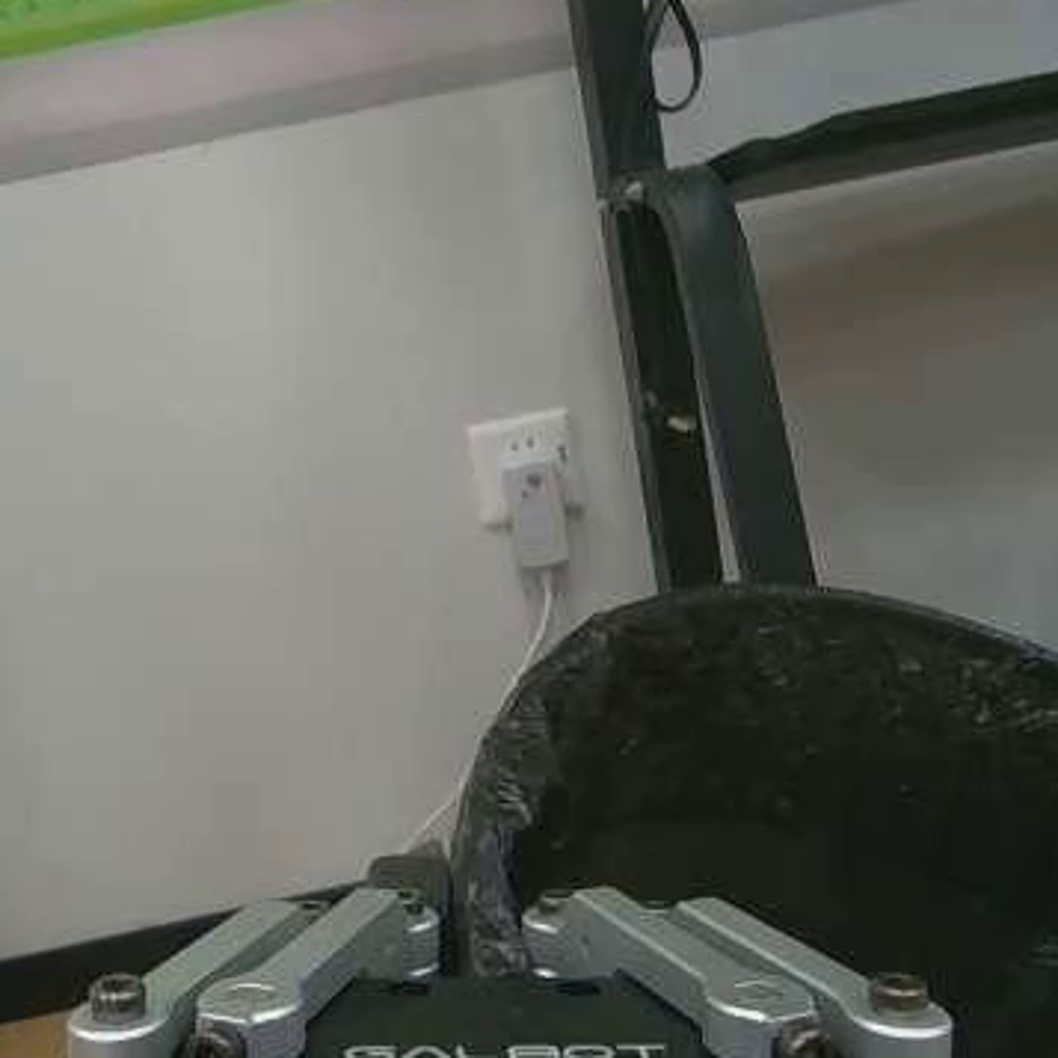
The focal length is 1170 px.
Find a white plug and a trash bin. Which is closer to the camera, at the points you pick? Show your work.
White plug: at (531, 475), depth ~ 93.6 cm
Trash bin: at (893, 777), depth ~ 28.8 cm
Depths: 28.8 < 93.6
Closer: trash bin
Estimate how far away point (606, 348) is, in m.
0.952
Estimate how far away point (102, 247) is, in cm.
90.5
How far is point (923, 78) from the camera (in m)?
0.920
